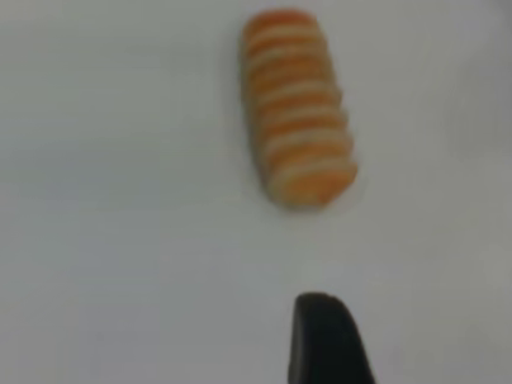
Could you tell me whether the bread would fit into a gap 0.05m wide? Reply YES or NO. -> NO
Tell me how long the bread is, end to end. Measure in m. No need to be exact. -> approx. 0.15m
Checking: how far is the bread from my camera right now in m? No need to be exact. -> approx. 0.52m
